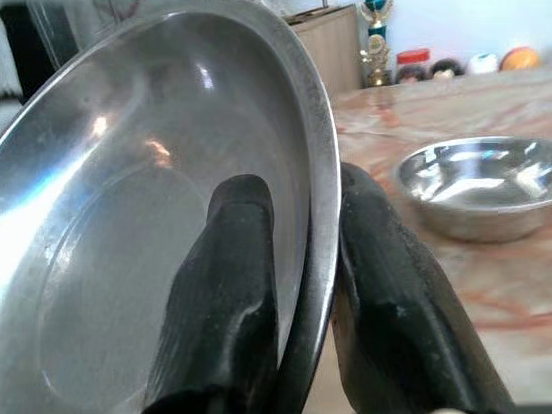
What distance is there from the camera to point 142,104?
17.1cm

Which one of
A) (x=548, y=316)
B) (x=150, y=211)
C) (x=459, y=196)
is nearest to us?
(x=150, y=211)

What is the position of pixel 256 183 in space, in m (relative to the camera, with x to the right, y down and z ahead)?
(-0.004, -0.005, 0.086)

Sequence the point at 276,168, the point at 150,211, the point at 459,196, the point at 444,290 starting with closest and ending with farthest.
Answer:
the point at 444,290 < the point at 276,168 < the point at 150,211 < the point at 459,196

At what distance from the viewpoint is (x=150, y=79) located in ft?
0.544

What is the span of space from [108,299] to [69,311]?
0.021 metres

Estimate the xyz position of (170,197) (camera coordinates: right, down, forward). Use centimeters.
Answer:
(-4.1, -0.4, 15.7)

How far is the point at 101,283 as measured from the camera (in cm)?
15.5

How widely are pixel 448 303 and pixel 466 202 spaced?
1.027 ft

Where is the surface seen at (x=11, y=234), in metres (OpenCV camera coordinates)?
(-0.117, 0.012, 0.176)

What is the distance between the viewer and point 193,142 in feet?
0.507

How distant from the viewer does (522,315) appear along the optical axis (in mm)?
244

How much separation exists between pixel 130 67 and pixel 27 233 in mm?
87

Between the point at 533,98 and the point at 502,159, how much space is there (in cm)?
36.4

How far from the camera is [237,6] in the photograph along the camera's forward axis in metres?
0.124

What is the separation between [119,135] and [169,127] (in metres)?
0.030

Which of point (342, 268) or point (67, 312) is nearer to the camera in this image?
point (342, 268)

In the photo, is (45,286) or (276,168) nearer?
(276,168)

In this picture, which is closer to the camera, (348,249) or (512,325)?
(348,249)

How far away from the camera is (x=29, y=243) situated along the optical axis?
0.177 m

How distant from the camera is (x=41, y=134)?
180 mm

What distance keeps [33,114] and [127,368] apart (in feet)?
0.395

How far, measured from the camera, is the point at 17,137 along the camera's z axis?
0.178m
